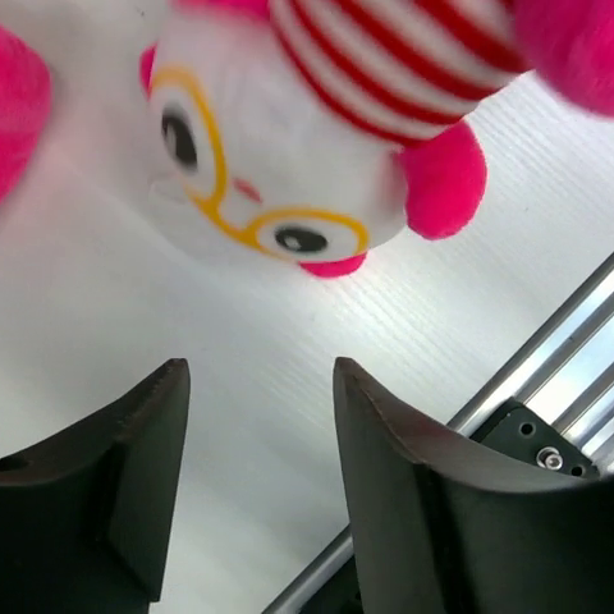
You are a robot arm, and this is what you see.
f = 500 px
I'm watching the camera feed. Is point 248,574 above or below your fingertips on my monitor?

Below.

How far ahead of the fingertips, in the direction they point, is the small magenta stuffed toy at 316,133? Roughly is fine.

About 7 cm.

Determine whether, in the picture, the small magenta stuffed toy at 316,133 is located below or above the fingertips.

Above.

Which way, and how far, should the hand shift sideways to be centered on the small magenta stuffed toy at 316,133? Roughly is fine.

Right by 2 cm.

